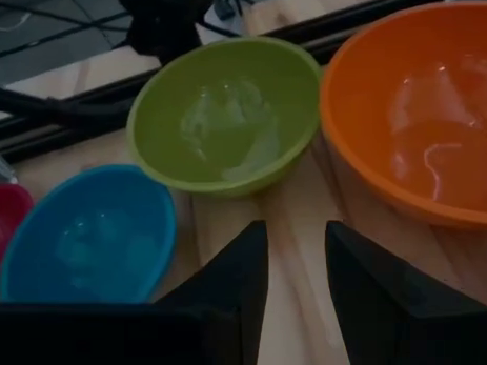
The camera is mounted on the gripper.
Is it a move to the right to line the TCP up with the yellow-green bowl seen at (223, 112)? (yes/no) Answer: no
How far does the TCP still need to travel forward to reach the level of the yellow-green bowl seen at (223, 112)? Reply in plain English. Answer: The axial distance from the jaws to the yellow-green bowl seen at (223, 112) is 298mm.
